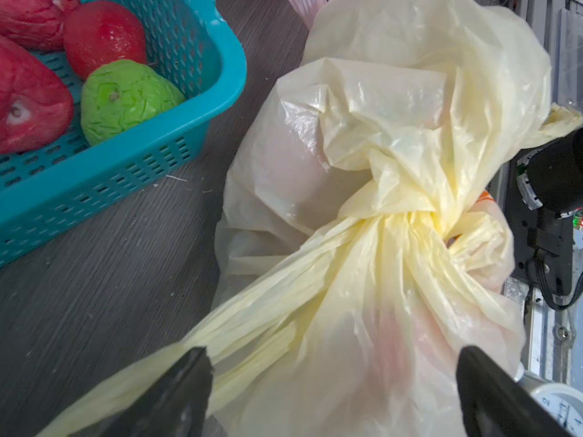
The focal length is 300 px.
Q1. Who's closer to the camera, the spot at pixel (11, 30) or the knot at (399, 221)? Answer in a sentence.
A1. Pretty sure it's the knot at (399, 221).

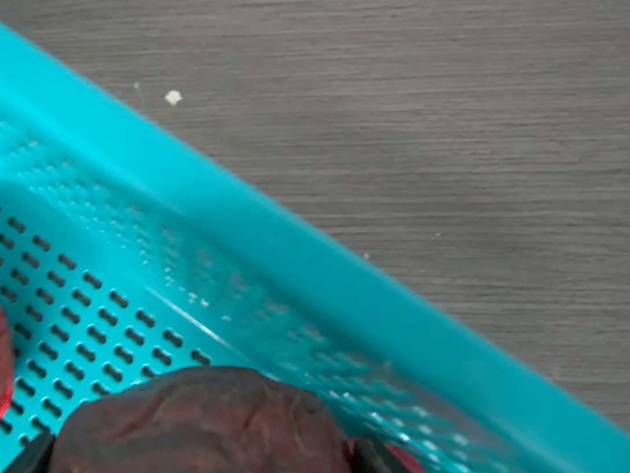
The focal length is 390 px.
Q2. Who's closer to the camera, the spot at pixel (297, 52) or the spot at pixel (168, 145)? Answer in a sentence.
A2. Pretty sure it's the spot at pixel (168, 145).

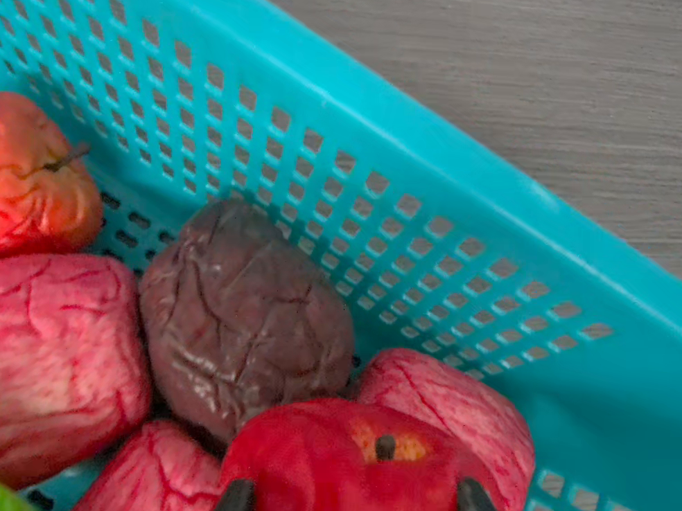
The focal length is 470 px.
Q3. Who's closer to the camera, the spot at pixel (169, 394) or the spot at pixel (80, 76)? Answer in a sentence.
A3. Pretty sure it's the spot at pixel (169, 394).

